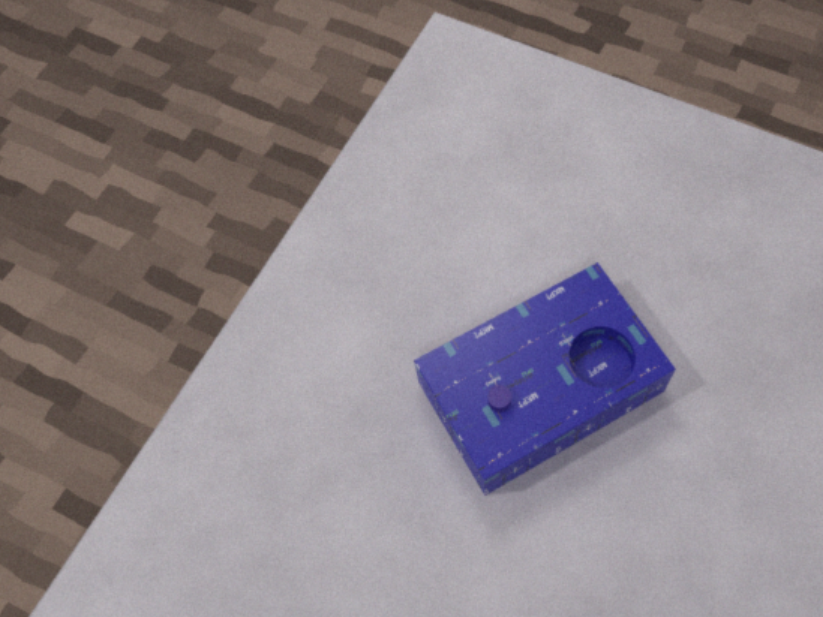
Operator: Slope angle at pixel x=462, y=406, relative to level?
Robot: 0 degrees
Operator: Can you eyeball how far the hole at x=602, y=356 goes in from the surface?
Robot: 1.7 cm
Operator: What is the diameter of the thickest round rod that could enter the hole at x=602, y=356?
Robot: 3.9 cm
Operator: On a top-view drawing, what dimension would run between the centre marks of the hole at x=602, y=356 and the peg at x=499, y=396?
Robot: 6.7 cm
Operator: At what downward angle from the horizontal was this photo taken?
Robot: 64 degrees
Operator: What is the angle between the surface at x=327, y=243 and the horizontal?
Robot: 0 degrees
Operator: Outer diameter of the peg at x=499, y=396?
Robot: 1.4 cm
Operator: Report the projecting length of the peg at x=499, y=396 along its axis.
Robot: 0.9 cm
